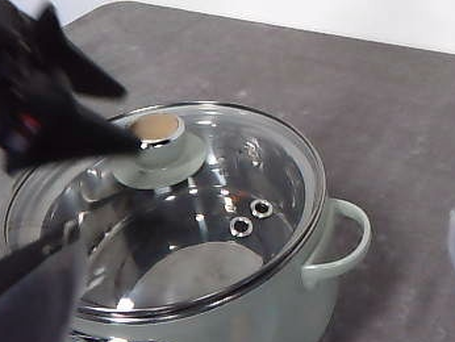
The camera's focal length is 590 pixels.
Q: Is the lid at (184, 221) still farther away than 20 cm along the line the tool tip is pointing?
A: yes
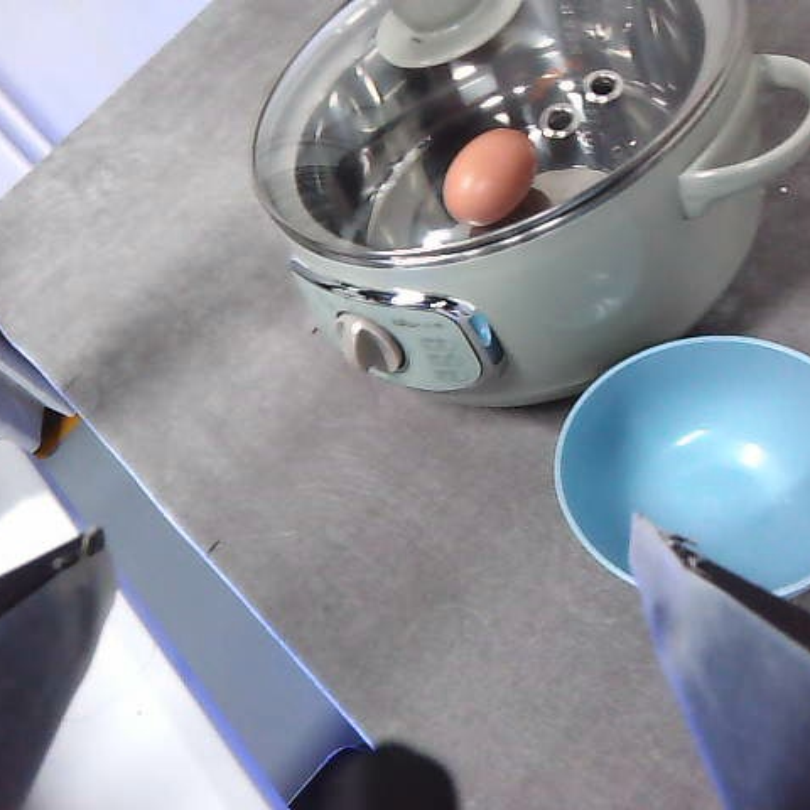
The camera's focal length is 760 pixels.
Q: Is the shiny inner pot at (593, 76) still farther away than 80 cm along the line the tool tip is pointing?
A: no
